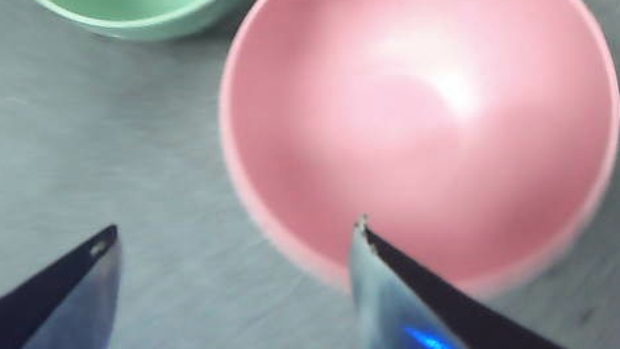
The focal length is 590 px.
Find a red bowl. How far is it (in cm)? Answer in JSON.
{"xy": [424, 102], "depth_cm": 31.0}
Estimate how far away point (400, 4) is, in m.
0.291
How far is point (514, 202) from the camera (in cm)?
26.4
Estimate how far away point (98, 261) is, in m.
0.098
